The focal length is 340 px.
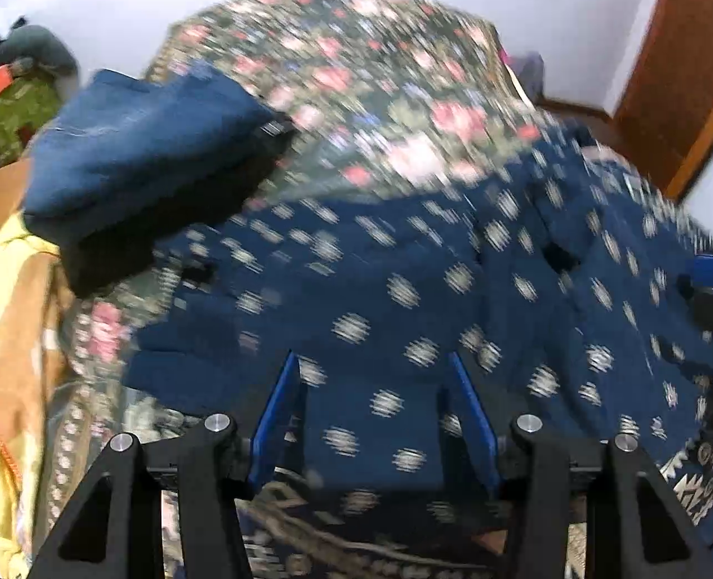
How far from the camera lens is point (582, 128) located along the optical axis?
25.1 cm

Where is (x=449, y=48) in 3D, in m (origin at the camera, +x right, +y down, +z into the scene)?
(0.188, -0.502, 0.564)

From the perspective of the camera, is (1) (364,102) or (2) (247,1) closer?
(1) (364,102)

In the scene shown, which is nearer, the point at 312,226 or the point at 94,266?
the point at 312,226

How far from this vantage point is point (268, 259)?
21.3 cm

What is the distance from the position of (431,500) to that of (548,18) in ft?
6.50

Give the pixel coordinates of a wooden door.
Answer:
[708, 52]

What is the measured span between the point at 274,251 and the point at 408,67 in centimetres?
53.5

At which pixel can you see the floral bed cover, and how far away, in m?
(374, 52), 0.525 m

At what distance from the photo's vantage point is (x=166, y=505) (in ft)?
0.61

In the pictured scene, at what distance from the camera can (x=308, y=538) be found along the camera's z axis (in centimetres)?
12.1

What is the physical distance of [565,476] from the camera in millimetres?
56

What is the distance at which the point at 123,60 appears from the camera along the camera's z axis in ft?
3.22

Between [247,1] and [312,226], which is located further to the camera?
[247,1]

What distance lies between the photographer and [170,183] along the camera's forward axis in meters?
0.24

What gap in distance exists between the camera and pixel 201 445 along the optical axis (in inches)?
2.65

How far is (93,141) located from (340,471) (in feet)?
1.04

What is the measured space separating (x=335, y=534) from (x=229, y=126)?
0.28 metres

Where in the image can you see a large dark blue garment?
(401, 274)

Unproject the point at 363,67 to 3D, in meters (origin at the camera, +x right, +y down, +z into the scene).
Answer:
(0.005, -0.272, 0.358)
